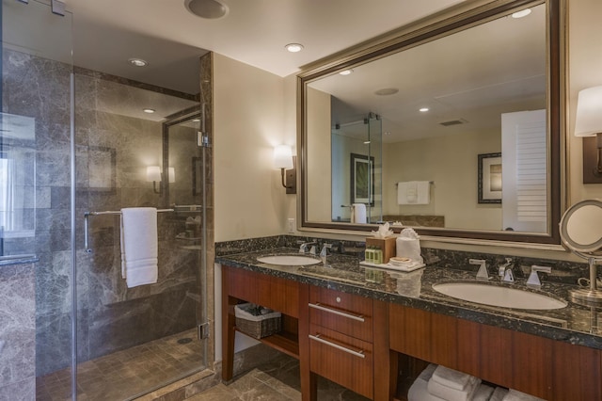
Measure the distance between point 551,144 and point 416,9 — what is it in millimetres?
980

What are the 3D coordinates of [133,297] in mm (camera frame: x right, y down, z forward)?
(-1403, 814, 2730)

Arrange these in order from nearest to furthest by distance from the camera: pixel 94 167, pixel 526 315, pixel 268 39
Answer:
pixel 526 315 → pixel 268 39 → pixel 94 167

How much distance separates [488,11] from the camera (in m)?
1.69

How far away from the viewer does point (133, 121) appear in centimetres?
273

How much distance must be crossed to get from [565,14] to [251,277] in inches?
81.9

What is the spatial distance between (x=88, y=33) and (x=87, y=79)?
64 cm

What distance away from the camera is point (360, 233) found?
2270 millimetres

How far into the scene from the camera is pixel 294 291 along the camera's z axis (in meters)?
1.81

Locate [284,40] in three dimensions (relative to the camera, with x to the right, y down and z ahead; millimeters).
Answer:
(-107, -1040, 2119)

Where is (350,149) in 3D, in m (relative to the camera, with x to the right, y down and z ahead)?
(0.36, -0.37, 2.39)

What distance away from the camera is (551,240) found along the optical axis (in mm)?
1493

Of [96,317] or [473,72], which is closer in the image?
[473,72]

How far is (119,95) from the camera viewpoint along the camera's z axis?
2.71 meters

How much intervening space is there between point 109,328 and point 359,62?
9.17ft

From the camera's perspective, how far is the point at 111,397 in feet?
6.72

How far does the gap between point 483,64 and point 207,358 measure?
2.52m

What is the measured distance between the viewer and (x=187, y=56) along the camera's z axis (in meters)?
2.38

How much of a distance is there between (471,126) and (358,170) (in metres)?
0.78

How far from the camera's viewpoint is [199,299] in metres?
2.43

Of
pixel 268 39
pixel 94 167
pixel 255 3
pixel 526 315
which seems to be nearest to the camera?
pixel 526 315

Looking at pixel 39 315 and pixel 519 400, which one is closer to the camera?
pixel 519 400

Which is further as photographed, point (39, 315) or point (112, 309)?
point (112, 309)
